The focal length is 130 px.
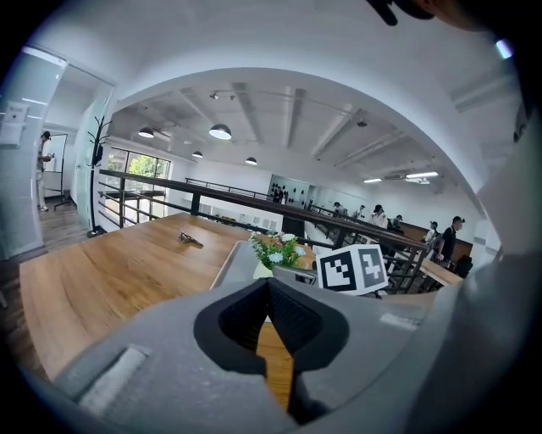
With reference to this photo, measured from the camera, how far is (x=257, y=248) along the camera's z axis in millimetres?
384

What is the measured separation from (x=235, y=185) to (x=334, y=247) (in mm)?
6966

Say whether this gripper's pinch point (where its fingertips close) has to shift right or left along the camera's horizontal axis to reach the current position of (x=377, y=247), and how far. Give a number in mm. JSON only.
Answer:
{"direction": "right", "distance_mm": 163}

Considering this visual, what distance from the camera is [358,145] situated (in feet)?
12.833

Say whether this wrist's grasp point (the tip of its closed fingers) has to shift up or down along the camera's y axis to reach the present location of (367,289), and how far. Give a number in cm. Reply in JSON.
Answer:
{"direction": "down", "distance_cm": 4.3}

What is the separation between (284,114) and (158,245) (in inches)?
194.53

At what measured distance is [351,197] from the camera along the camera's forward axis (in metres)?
6.452

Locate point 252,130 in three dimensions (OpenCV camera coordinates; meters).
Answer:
(-0.708, -3.647, 4.944)

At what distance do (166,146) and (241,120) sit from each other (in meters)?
3.773

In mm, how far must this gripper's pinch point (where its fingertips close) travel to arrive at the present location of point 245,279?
346

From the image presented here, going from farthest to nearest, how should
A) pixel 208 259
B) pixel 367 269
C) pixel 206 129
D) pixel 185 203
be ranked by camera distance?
pixel 185 203 → pixel 206 129 → pixel 208 259 → pixel 367 269

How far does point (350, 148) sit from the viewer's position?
4.408m

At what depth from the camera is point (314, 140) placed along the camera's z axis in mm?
4965

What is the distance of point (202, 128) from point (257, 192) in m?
4.373

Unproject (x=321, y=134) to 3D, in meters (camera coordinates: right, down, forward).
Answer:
(2.057, -3.178, 4.345)

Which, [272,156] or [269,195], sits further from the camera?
[269,195]

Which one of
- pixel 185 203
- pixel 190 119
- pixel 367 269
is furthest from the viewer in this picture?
pixel 185 203

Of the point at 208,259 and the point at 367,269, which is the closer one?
the point at 367,269

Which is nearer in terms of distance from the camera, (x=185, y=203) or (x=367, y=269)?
(x=367, y=269)

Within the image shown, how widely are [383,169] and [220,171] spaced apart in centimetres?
849.9

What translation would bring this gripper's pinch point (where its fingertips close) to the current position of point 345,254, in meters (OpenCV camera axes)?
(0.100, 0.003, 0.050)

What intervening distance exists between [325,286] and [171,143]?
255.36 inches

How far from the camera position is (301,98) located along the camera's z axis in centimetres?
232.5

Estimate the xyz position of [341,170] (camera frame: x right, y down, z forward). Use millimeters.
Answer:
(4024, -2451, 6332)

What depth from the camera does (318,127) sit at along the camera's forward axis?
3949 mm

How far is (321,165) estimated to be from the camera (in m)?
6.466

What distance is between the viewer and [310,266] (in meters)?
0.626
